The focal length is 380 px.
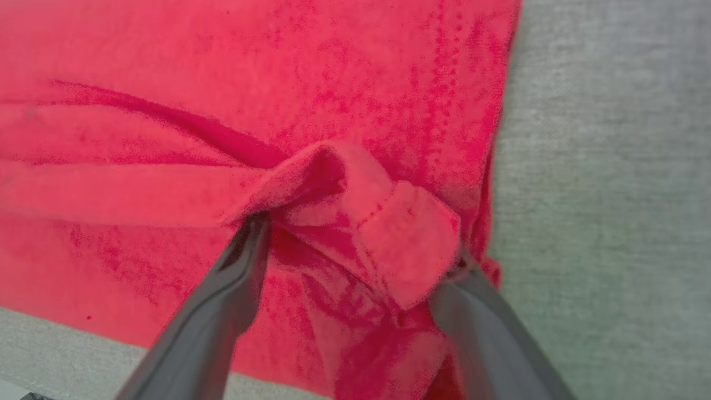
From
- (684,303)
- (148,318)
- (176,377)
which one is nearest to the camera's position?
(176,377)

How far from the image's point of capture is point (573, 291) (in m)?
0.098

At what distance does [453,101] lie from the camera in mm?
99

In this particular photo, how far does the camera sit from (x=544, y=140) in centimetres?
9.9

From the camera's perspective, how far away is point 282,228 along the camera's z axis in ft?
0.352

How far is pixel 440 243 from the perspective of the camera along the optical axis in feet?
0.276

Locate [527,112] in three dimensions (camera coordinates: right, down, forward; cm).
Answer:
(4.6, -2.3, 10.0)

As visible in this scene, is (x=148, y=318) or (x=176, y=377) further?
(x=148, y=318)

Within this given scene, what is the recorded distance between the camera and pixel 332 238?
0.332 feet

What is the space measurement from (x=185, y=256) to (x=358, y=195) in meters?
0.073

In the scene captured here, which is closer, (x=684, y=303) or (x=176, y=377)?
(x=176, y=377)

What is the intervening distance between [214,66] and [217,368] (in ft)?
0.307

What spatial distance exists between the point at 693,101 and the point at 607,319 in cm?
5.8

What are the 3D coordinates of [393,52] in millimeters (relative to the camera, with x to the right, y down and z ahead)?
(10, -41, 102)

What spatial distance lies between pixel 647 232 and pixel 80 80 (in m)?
0.188

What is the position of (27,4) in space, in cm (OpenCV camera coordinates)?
(-13.7, -8.2, 14.2)

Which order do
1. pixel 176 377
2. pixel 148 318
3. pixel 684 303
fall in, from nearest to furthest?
pixel 176 377, pixel 684 303, pixel 148 318

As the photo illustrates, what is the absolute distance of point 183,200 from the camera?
11.2 centimetres

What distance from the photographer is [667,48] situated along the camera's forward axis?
9.2 centimetres

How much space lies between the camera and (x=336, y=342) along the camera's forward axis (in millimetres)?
107

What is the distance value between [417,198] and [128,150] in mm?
102

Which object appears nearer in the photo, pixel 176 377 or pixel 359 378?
pixel 176 377

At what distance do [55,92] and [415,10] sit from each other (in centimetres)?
14.0
